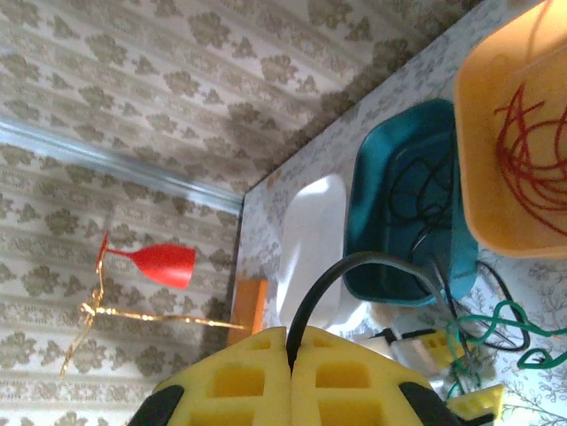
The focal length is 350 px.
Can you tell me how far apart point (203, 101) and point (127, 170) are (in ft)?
1.134

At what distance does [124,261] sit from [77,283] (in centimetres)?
11.2

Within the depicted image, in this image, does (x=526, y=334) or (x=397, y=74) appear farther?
(x=397, y=74)

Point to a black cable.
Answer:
[332,272]

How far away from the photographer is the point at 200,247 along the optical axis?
3.213 feet

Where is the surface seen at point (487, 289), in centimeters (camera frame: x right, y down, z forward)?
(21.0, 8.0, 35.7)

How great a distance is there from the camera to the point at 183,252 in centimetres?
67.8

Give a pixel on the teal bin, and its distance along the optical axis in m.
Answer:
[381, 177], 0.513 m

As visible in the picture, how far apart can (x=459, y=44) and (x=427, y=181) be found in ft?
0.675

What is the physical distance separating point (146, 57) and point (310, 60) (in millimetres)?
294

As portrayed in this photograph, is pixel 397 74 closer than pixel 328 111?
Yes

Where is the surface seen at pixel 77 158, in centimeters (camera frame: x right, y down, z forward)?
(-52.5, -13.6, 86.3)

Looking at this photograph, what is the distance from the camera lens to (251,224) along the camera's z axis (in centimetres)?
92.5

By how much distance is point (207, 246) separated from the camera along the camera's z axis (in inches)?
39.07

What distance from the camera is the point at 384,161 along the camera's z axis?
51.4 centimetres

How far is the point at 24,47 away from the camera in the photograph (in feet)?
2.004

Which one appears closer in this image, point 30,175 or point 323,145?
point 323,145

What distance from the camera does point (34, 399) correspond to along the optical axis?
678mm

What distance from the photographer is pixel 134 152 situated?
2.909ft
